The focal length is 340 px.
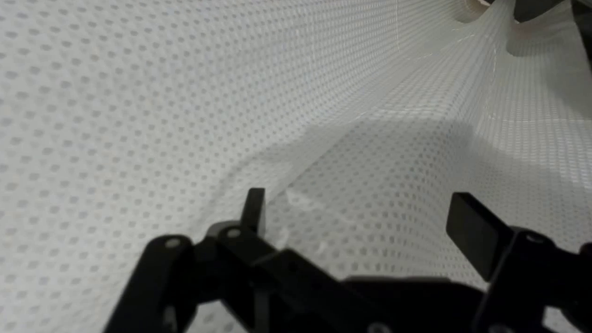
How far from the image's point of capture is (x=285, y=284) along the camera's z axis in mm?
85

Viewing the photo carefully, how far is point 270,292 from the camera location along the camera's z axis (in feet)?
0.30

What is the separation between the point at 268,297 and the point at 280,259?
1.2 cm

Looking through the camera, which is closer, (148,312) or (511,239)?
(148,312)

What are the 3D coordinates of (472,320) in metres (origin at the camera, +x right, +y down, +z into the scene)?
(0.039, 0.034, 0.076)

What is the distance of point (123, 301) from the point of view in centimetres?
8.3

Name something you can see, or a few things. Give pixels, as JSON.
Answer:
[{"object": "dotted curtain fabric", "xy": [137, 115]}]

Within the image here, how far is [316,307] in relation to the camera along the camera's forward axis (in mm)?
77

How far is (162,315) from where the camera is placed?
80mm

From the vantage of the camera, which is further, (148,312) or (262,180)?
(262,180)

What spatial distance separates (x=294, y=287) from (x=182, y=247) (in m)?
0.04

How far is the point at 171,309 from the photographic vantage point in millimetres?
84

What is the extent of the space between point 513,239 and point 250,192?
9.9 centimetres

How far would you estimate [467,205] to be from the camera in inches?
5.68

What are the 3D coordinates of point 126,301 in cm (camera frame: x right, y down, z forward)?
(-4.1, 3.3, 8.3)

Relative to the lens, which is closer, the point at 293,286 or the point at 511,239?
the point at 293,286

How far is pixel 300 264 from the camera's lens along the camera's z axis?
0.09 m
